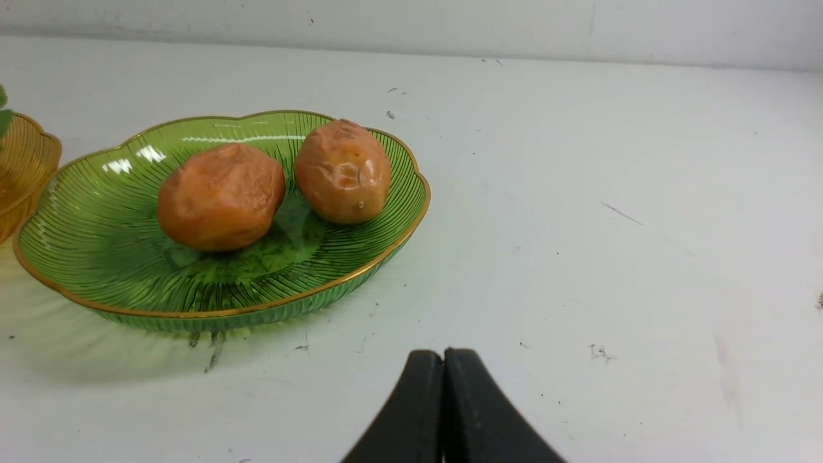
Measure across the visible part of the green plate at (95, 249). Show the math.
Real span ~ 23.3 cm
Edge pixels: (14, 239), (427, 206)
Span in the image = sqrt((427 - 14)**2 + (239 - 206)**2) = 414 px
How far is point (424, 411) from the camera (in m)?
0.089
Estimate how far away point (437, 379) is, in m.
0.100
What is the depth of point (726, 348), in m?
0.324
